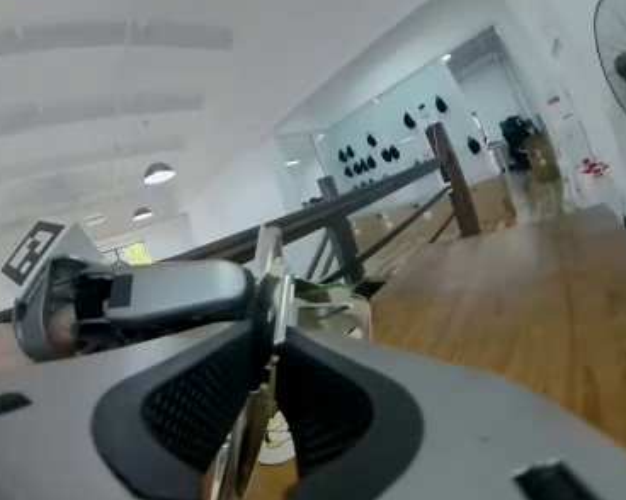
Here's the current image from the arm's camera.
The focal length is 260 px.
The range from the camera to the point at (65, 184) is 3.8 meters.
Relative to the camera, the point at (286, 19) sits at a depth of 2.2 meters.
The point at (492, 189) appears at a camera distance of 3.0 meters.
